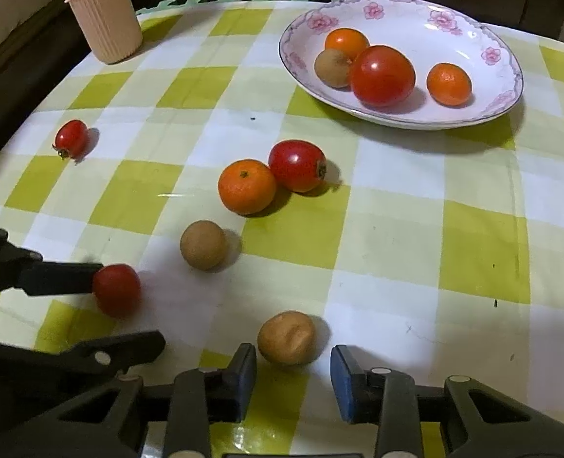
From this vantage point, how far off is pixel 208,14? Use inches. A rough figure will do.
14 in
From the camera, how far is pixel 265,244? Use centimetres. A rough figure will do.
20 cm
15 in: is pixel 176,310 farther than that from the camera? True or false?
False
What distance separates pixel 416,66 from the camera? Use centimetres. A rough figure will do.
26 cm
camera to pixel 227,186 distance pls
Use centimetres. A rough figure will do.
20 cm
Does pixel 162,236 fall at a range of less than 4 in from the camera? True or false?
False
